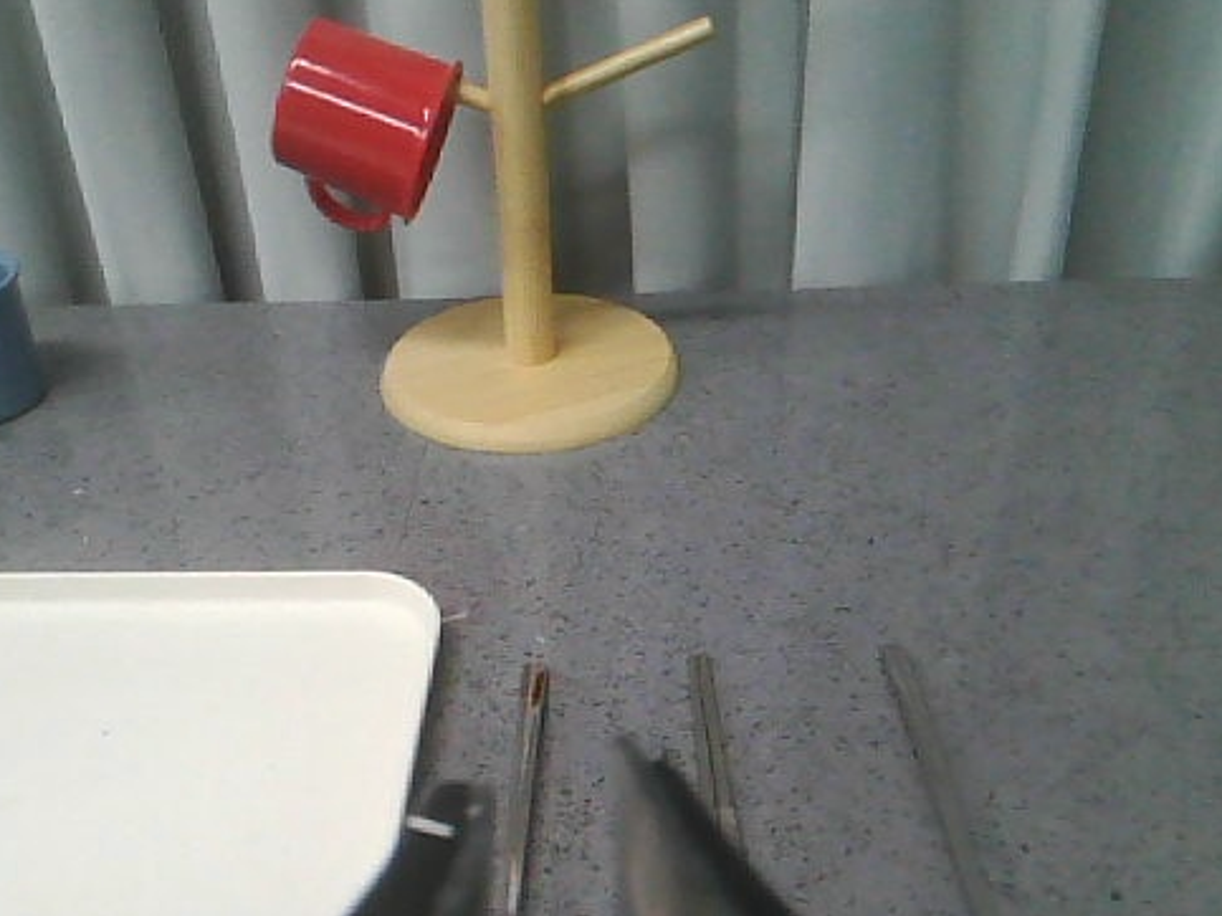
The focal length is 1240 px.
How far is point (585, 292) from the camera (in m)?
0.732
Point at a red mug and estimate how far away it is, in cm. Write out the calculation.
Pixel: (368, 102)
Edge pixels: (275, 102), (436, 157)
Size in pixels = sqrt((436 - 275)**2 + (157 - 102)**2) = 170 px
Physical size ~ 7.0 cm
Distance from the camera = focal length * physical size / size in pixels = 1240 * 7.0 / 170 = 51.1 cm
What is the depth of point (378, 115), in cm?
52.0
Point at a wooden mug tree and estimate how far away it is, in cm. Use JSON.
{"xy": [535, 368], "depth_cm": 61.3}
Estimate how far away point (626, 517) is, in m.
0.526
